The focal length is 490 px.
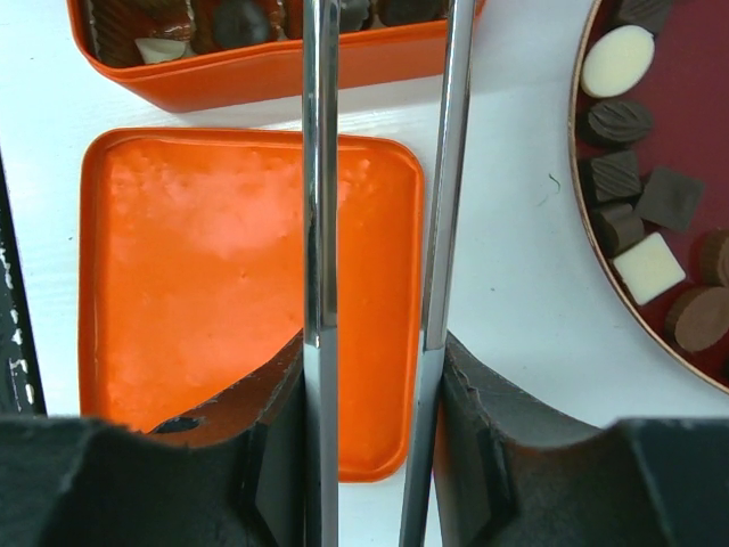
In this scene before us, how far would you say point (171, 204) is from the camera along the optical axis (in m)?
0.277

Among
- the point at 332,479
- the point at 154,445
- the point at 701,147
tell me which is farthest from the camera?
the point at 701,147

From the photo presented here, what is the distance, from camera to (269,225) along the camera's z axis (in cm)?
27.3

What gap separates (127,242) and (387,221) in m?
0.147

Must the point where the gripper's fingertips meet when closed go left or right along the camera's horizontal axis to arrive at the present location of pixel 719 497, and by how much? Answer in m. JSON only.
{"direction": "right", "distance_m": 0.019}

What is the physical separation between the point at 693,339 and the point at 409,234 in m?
0.153

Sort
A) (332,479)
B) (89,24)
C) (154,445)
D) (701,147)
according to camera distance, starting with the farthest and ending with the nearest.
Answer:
1. (701,147)
2. (89,24)
3. (332,479)
4. (154,445)

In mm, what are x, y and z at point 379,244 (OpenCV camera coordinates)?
(9, -16, 269)

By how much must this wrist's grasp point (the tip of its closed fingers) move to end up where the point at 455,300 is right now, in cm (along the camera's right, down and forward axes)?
(4.7, -0.3, 12.0)

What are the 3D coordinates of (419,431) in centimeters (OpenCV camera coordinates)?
(1.2, 3.5, 10.9)

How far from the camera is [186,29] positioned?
0.856 feet

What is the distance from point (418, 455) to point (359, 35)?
0.184m

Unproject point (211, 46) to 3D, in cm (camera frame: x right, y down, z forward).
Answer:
(-7.6, -11.3, 24.7)

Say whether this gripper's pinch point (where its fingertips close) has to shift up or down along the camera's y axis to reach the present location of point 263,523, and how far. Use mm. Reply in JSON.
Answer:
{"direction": "down", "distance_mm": 17}

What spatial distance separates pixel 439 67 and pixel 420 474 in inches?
8.22

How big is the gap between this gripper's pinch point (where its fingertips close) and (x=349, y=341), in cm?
12.6

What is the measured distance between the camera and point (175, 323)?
11.03 inches

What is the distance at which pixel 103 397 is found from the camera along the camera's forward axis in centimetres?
28.7

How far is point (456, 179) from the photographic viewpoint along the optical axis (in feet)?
0.332

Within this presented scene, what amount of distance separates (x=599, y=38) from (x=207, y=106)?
0.205 meters

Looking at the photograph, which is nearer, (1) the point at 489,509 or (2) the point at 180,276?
(1) the point at 489,509

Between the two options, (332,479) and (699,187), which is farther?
(699,187)

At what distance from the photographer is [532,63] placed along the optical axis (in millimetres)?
259

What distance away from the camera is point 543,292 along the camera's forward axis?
266mm

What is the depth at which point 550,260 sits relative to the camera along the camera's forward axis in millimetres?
264
